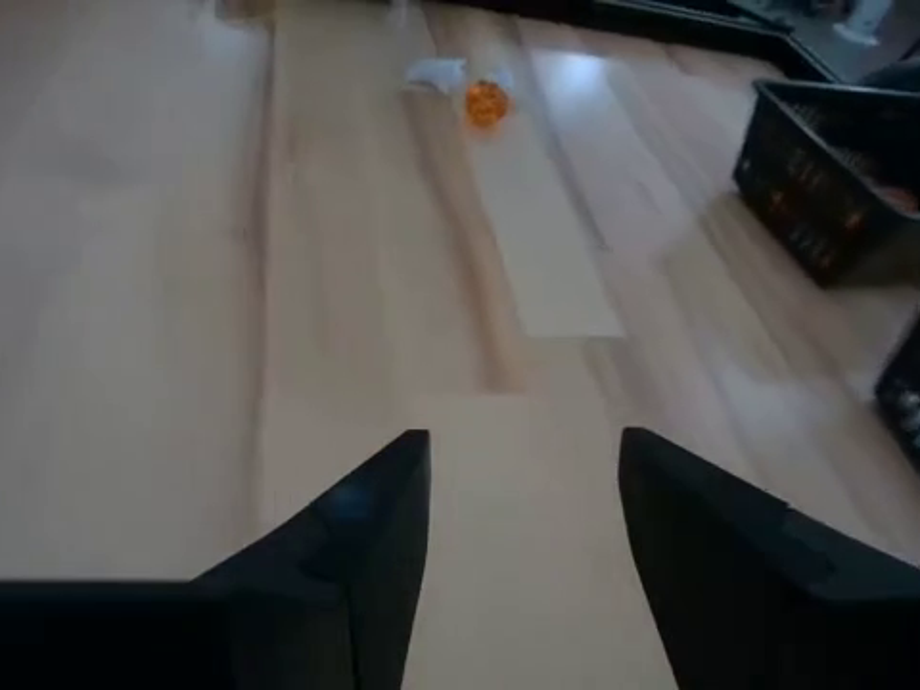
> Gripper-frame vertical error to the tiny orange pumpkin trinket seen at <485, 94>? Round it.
Up: 7 centimeters.
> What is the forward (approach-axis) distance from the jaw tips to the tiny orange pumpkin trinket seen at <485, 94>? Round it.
Approx. 26 centimeters.
